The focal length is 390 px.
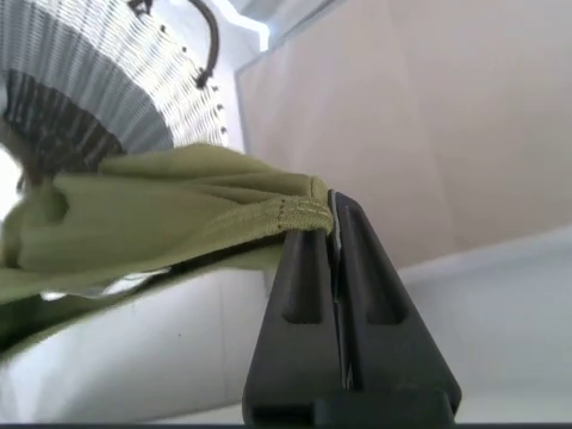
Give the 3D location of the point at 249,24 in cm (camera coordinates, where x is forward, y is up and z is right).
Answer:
(145.9, 71.7, -13.7)

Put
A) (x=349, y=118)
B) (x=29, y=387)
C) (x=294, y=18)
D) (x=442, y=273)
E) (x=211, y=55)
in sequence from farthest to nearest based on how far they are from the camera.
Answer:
(x=294, y=18), (x=349, y=118), (x=442, y=273), (x=29, y=387), (x=211, y=55)

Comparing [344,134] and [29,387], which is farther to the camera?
[344,134]

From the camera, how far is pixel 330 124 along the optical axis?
1.062 meters

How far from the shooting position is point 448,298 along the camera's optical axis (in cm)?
84.1

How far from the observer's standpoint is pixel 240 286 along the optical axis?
1057 mm

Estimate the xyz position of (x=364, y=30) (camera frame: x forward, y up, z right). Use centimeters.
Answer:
(104.1, 49.9, 21.1)

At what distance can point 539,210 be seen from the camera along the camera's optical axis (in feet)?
2.339

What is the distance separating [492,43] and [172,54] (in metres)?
0.672

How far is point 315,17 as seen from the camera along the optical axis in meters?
1.175

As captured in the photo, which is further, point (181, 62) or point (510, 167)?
point (510, 167)

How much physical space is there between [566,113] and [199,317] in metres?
0.890

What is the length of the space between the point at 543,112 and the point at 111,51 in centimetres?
78.9

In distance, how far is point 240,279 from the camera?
1060mm

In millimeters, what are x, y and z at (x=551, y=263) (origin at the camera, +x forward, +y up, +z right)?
(717, -94, 503)

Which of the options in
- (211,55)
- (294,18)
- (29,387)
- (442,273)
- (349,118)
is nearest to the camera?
(211,55)

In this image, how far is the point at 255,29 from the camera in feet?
4.854

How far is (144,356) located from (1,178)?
1.849 ft

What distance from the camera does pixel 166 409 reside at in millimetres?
824

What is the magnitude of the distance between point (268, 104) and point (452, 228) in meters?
0.691

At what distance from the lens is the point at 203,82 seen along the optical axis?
1.877 ft

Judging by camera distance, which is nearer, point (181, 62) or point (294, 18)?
point (181, 62)

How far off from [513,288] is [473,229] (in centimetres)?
13.9
